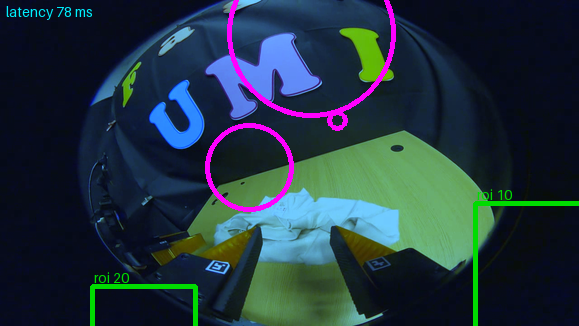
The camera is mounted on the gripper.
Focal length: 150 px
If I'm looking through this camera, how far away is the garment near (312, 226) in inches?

12.7 in

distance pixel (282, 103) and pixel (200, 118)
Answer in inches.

13.2 in

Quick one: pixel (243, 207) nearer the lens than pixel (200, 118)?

no

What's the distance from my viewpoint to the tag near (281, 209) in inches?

18.0 in

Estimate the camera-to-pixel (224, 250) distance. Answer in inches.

3.6 in

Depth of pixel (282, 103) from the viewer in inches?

19.5 in

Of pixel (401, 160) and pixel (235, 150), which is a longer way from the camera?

pixel (235, 150)

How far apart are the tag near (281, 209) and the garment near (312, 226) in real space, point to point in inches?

6.2 in

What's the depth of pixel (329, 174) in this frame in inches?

21.1 in

